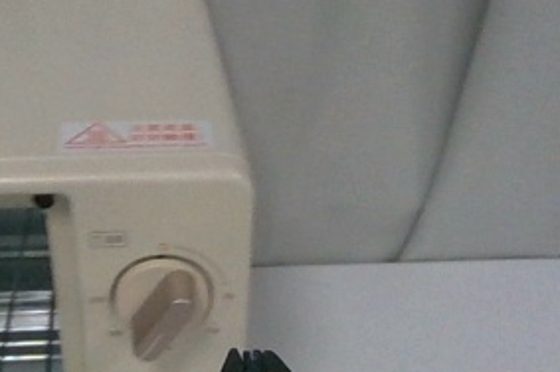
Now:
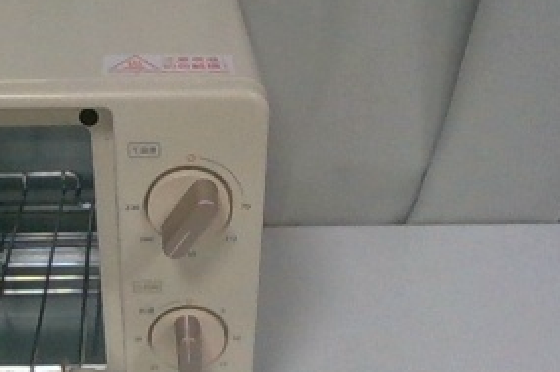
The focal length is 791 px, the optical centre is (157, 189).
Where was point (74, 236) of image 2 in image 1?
[35, 296]
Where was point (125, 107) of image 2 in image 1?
[86, 193]
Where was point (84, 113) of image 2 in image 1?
[38, 198]
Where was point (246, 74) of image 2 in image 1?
[226, 146]
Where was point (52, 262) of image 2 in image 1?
[9, 327]
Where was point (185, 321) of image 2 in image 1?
out of view
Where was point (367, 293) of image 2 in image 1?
[359, 345]
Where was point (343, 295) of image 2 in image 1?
[334, 348]
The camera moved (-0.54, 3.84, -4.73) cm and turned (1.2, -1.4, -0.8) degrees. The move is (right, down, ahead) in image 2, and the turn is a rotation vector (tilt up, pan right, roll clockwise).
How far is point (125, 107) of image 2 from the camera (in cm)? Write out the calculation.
Same point in image 1: (86, 193)
Lens distortion: small
Corrected for the turn = (86, 193) rotated by (-1.2, 1.4, 0.8) degrees = (105, 209)
Shift in y = 209 − 107 = 102 px
Pixels from centre = 209 − 189 = 20 px
Depth = (focal length × move down − pixels from centre × move ahead) ÷ shift = (791 × 3.84 − 20 × (-4.73)) ÷ 102 = (3037.44 − (-94.6)) ÷ 102 = 3132.04 ÷ 102 = 30.7 cm
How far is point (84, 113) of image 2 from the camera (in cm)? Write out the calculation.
Same point in image 1: (38, 198)
Lens distortion: small
Corrected for the turn = (38, 198) rotated by (-1.2, 1.4, 0.8) degrees = (57, 213)
Shift in y = 213 − 113 = 100 px
Pixels from centre = 213 − 189 = 24 px
Depth = (focal length × move down − pixels from centre × move ahead) ÷ shift = (791 × 3.84 − 24 × (-4.73)) ÷ 100 = (3037.44 − (-113.52)) ÷ 100 = 3150.96 ÷ 100 = 31.5 cm
